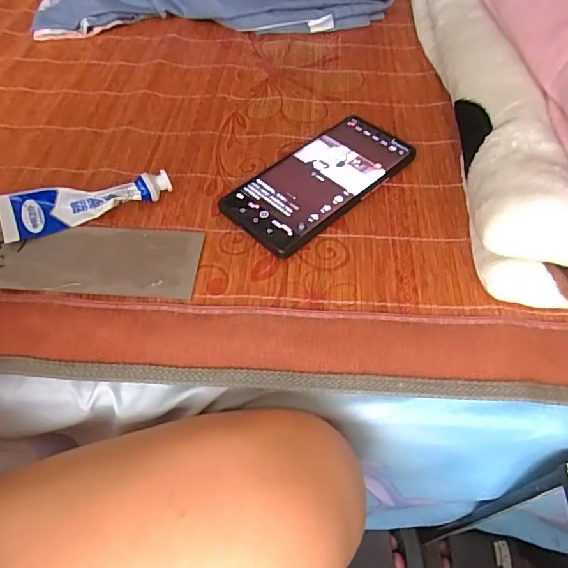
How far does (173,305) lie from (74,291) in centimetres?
7.0

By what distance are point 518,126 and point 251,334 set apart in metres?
0.232

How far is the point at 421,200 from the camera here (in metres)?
0.351

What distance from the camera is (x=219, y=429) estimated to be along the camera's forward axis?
24.2 centimetres

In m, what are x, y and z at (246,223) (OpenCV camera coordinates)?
(-0.028, -0.047, 0.342)

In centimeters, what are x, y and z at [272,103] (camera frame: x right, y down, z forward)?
(-1.1, -18.2, 44.7)

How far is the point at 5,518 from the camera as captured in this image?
23.9 cm

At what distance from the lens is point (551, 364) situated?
278 millimetres

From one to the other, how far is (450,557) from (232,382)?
518 mm

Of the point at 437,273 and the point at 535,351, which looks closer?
the point at 535,351

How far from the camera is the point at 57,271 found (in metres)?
0.323

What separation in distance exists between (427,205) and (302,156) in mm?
112

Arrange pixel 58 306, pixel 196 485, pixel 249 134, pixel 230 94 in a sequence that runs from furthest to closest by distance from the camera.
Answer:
pixel 230 94 > pixel 249 134 > pixel 58 306 > pixel 196 485

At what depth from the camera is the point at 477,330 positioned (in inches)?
11.48

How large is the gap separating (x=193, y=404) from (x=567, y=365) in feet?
0.764

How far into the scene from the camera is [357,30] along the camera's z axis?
544 millimetres

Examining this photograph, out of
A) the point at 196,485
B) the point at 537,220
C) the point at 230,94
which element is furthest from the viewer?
the point at 230,94

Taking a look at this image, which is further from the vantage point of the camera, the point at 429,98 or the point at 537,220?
the point at 429,98

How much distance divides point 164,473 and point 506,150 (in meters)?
0.284

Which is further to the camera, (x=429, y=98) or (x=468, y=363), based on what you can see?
(x=429, y=98)

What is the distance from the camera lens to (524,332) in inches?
11.45

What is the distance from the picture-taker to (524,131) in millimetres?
300

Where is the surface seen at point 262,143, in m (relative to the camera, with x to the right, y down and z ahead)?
(-0.019, -0.129, 0.408)
